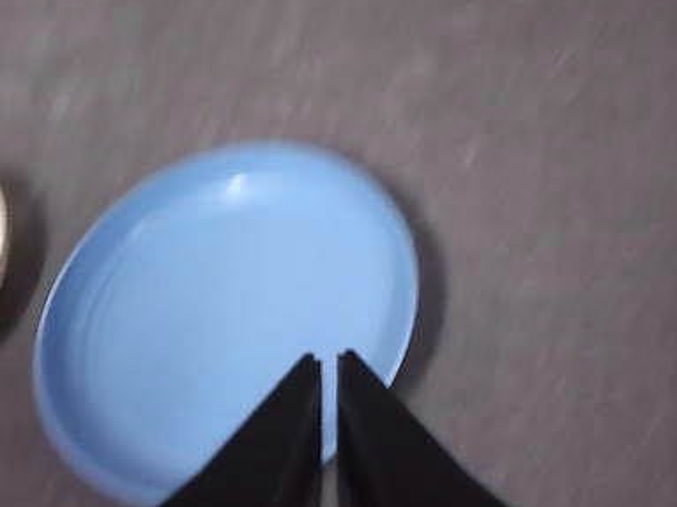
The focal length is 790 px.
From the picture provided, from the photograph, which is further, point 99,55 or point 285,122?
point 99,55

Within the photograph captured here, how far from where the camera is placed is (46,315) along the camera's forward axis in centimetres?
42.5

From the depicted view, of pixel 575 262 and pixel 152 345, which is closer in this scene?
pixel 575 262

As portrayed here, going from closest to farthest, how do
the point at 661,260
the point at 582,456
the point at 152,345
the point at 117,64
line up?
the point at 582,456 < the point at 661,260 < the point at 152,345 < the point at 117,64

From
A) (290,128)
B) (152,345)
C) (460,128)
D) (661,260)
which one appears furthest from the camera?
(290,128)

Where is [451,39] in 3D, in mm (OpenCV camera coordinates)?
(71, -134, 491)

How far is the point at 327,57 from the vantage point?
51.0 cm

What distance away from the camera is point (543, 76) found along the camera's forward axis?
45.7cm

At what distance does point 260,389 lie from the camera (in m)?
0.394

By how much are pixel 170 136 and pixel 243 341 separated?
0.168 metres

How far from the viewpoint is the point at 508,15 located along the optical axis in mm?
490

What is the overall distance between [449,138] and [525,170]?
0.049 meters

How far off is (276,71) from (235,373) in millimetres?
213

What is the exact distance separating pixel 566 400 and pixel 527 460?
3.2cm

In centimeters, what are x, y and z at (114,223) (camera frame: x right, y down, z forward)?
(-12.8, -1.7, 45.2)

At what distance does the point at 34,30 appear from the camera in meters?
0.608

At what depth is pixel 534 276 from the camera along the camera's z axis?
15.51 inches

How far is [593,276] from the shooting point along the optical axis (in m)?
0.386

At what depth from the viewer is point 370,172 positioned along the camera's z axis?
45.3 centimetres

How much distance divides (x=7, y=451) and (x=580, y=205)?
0.319 meters

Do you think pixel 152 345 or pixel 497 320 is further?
pixel 152 345

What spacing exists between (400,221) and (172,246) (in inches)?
5.35

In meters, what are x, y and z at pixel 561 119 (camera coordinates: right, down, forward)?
(0.123, -0.074, 0.438)
